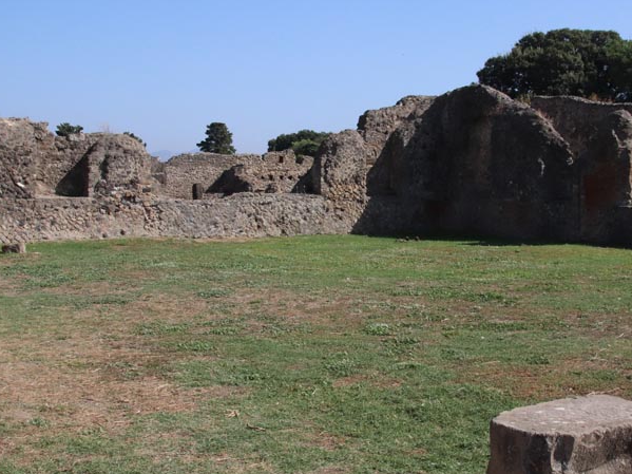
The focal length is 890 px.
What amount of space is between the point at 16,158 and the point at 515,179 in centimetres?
1198

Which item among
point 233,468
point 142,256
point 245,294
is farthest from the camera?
point 142,256

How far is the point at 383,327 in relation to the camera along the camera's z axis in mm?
8180

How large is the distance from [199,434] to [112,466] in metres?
0.64

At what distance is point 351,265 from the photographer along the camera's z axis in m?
13.9

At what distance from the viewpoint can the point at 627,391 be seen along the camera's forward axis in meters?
5.70

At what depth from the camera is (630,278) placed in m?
11.5

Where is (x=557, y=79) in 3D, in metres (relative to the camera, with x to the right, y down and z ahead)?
(13.26, -8.63, 47.97)

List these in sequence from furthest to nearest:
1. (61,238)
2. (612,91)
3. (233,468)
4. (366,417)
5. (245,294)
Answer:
(612,91)
(61,238)
(245,294)
(366,417)
(233,468)

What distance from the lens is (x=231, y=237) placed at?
19640mm

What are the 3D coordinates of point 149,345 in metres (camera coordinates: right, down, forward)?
(-1.41, 0.92, 7.60)

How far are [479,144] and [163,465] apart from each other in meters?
18.2

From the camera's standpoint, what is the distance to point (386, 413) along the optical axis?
540cm

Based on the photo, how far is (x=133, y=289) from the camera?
36.0ft

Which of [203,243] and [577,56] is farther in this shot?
[577,56]

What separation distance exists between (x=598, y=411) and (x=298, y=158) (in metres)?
28.1

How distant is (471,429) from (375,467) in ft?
2.70

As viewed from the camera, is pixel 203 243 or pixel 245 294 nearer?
pixel 245 294

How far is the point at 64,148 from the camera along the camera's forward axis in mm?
25207

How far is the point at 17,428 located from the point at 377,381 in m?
2.34

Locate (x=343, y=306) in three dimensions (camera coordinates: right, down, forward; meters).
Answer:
(0.30, 0.75, 9.58)

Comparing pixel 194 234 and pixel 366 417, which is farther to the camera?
pixel 194 234

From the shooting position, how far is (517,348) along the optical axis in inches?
280
